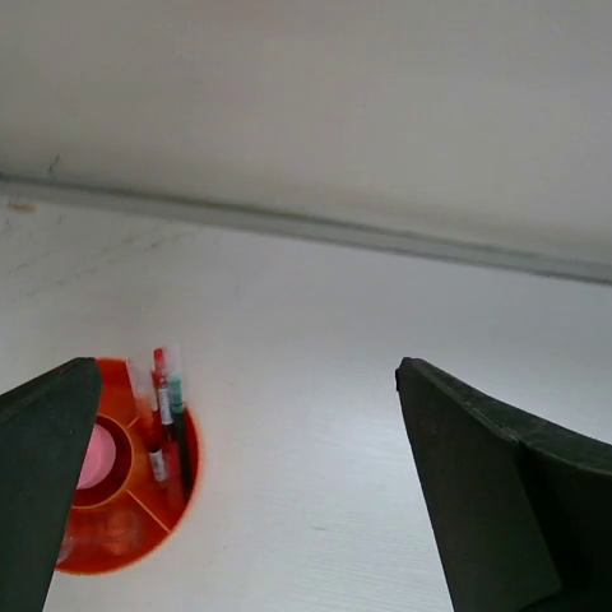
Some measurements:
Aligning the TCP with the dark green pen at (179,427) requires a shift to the left.
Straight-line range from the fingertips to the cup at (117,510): 24.6 centimeters.
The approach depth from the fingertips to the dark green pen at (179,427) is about 8.2 centimeters.
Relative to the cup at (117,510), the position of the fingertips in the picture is higher.
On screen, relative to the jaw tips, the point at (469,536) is lower.
